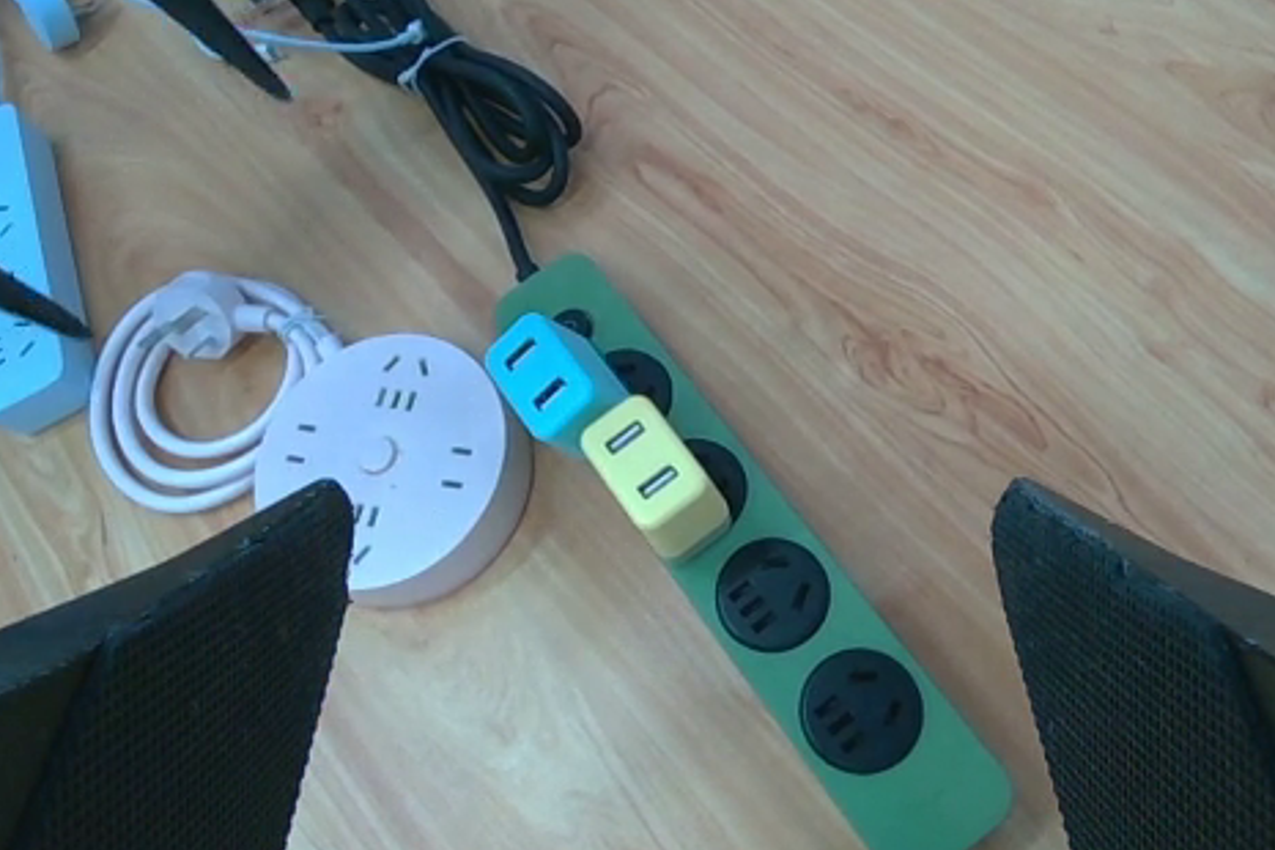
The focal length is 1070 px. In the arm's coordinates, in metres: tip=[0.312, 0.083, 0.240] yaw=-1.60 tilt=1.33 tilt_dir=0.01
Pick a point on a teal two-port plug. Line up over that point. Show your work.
Teal two-port plug: at (549, 374)
Spot straight below the gripper: (792, 730)
Error right in the image ≈ -0.066 m
Error up in the image ≈ 0.101 m
Image right, in the arm's axes = (cos(yaw), sin(yaw)) = (cos(-1.60), sin(-1.60)) = (-0.029, -1.000)
Image up, in the arm's axes = (-sin(yaw), cos(yaw)) = (1.000, -0.029)
Move = error right * image right + error up * image up = -0.066 * (-0.029, -1.000) + 0.101 * (1.000, -0.029) = (0.103, 0.063) m
Target = tip + move = (0.312, 0.083) + (0.103, 0.063) = (0.415, 0.146) m
Length of the move = sqrt(0.103^2 + 0.063^2) = 0.121 m
Lined up already (within 0.02 m)? 0.121 >= 0.02, so no
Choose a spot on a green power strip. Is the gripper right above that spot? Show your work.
Green power strip: at (922, 807)
Spot straight below the gripper: (792, 730)
Error right in the image ≈ 0.037 m
Error up in the image ≈ -0.023 m
Image right, in the arm's axes = (cos(yaw), sin(yaw)) = (cos(-1.60), sin(-1.60)) = (-0.029, -1.000)
Image up, in the arm's axes = (-sin(yaw), cos(yaw)) = (1.000, -0.029)
Move = error right * image right + error up * image up = 0.037 * (-0.029, -1.000) + (-0.023) * (1.000, -0.029) = (-0.024, -0.036) m
Target = tip + move = (0.312, 0.083) + (-0.024, -0.036) = (0.288, 0.047) m
Length of the move = sqrt((-0.024)^2 + (-0.036)^2) = 0.043 m
Lined up (within 0.02 m)? 0.043 >= 0.02, so no
